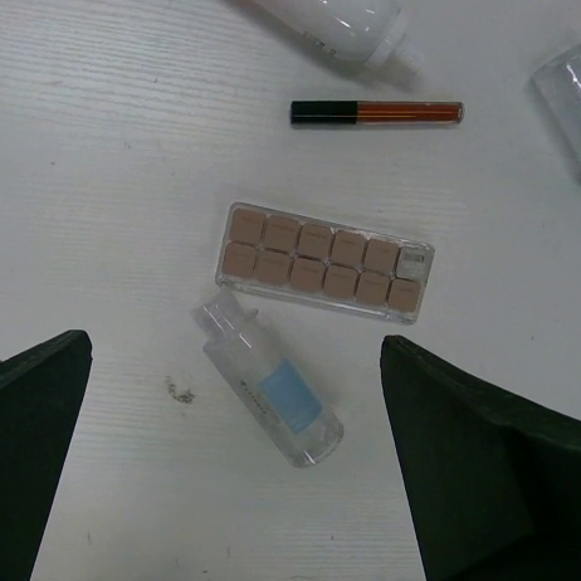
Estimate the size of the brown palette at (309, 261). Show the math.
Physical span ≈ 12.6 cm
Opposite edges: (224, 243), (424, 286)
Span in the image = √((424 - 224)² + (286 - 243)²) = 205 px
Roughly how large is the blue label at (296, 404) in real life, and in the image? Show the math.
Physical span ≈ 3.7 cm
Opposite edges: (273, 373), (310, 423)
Span in the image = √((310 - 273)² + (423 - 373)²) = 62 px
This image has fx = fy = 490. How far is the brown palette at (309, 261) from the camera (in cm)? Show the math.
Depth = focal length × physical span / span in the image = 490 × 12.6 / 205 = 30.1 cm
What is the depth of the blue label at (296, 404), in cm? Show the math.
Depth = focal length × physical span / span in the image = 490 × 3.7 / 62 = 29.2 cm
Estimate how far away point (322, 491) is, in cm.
33.1
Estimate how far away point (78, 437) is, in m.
0.313
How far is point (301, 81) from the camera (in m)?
0.290
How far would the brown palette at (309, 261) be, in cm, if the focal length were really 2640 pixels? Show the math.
Depth = focal length × physical span / span in the image = 2640 × 12.6 / 205 = 162.3 cm
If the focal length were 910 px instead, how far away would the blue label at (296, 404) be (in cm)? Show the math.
Depth = focal length × physical span / span in the image = 910 × 3.7 / 62 = 54.3 cm
